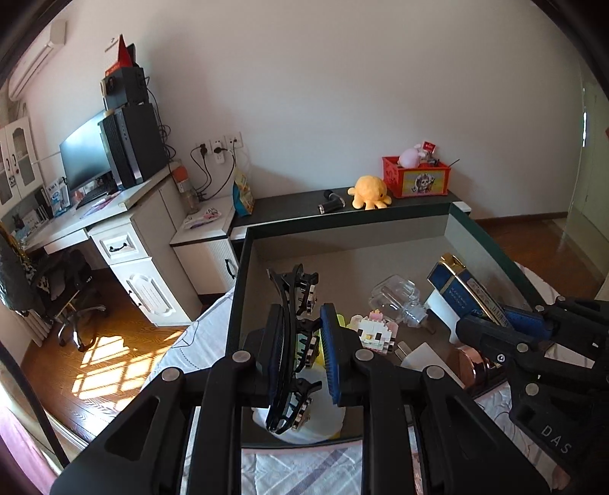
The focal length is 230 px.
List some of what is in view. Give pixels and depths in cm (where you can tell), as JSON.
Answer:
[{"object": "clear glass bottle", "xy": [397, 298]}, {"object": "black toothed hair clip", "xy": [291, 342], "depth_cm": 10.4}]

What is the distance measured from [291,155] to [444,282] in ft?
3.635

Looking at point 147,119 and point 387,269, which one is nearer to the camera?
point 387,269

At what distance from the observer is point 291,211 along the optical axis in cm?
109.2

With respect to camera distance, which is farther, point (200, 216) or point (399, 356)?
point (200, 216)

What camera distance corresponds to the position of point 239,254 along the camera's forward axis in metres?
1.046

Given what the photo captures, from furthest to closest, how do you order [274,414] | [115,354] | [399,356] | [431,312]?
[115,354] > [431,312] > [399,356] > [274,414]

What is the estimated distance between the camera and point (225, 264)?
1.045 m

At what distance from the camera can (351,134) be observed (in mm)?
1088

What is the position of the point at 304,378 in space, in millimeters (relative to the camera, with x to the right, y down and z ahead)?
(2, 61, 102)

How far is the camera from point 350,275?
0.268 meters

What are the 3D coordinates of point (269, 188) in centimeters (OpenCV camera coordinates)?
(-16.6, -34.0, 124.4)

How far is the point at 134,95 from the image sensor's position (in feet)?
2.286

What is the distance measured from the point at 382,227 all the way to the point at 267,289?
16.3cm

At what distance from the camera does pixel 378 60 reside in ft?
2.769

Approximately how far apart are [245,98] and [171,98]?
1.344 feet

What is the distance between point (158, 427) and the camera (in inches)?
1.63

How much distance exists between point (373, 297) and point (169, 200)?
108.6 centimetres
